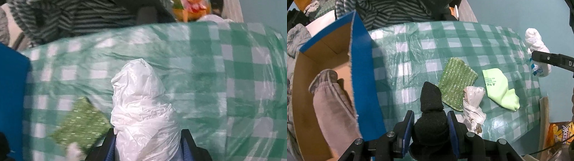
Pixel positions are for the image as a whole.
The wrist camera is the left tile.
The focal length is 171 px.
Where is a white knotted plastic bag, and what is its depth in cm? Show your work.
Location: (142, 100)
Edges: (115, 134), (178, 127)
Span in the image = √((178 − 115)² + (134 − 127)²) = 63 px
Actual span ≈ 4.2 cm
Depth = focal length × actual span ÷ span in the image = 171 × 4.2 ÷ 63 = 11.4 cm
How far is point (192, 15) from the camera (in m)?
0.73
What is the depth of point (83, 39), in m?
0.32
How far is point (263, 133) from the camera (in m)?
0.20
